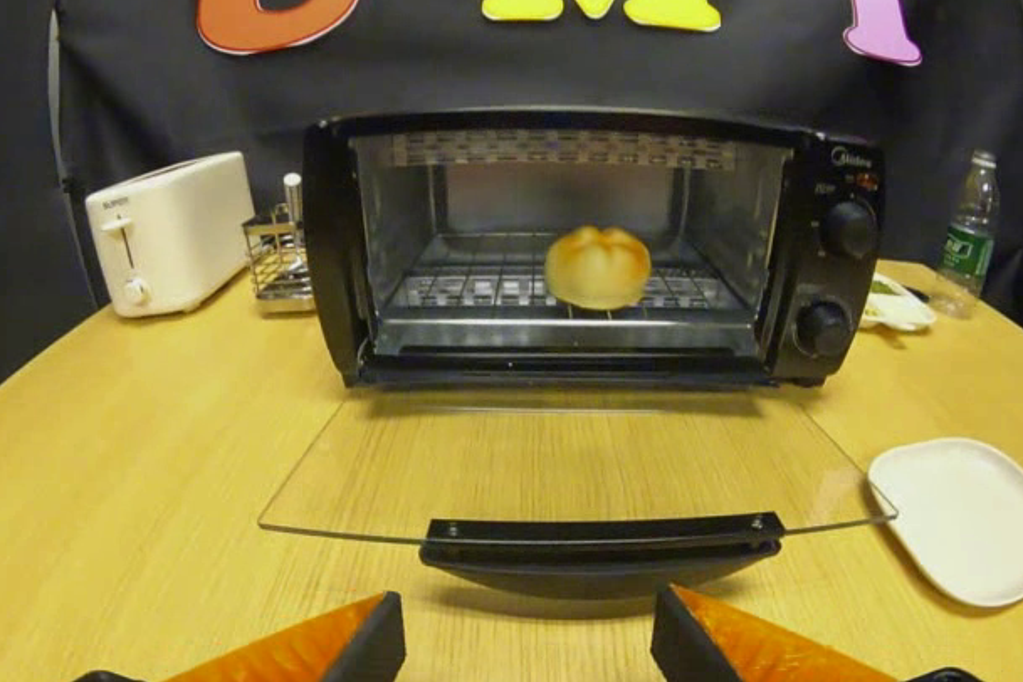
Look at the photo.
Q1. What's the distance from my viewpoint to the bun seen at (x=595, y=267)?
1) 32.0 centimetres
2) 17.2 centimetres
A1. 1

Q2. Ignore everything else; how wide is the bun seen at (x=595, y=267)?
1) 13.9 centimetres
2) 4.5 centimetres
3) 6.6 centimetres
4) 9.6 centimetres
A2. 3

